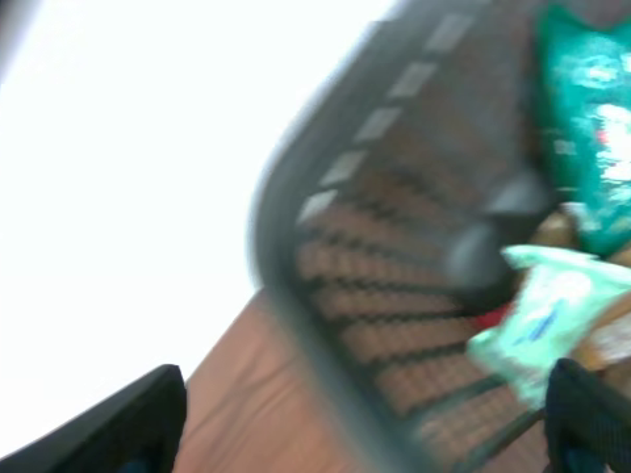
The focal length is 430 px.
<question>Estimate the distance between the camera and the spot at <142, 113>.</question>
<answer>Around 45.4 cm</answer>
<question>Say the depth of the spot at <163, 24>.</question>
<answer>Around 43.7 cm</answer>
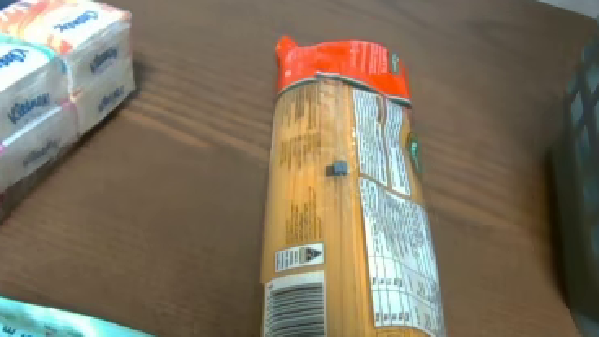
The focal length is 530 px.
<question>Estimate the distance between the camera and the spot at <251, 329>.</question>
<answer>Around 22.9 cm</answer>
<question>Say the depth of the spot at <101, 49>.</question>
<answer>Around 28.0 cm</answer>
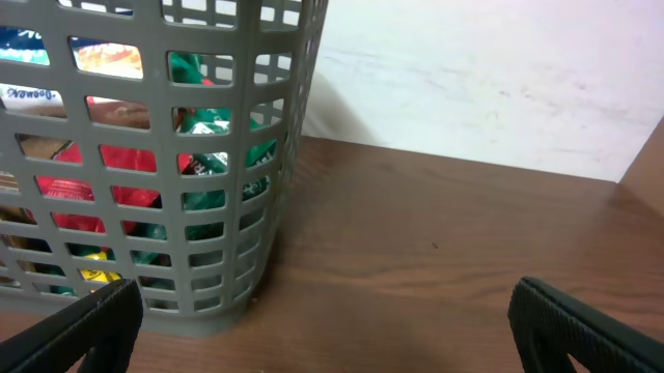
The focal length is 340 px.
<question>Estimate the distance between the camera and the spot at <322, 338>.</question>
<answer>Around 27.3 cm</answer>
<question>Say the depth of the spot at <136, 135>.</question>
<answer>Around 14.5 cm</answer>
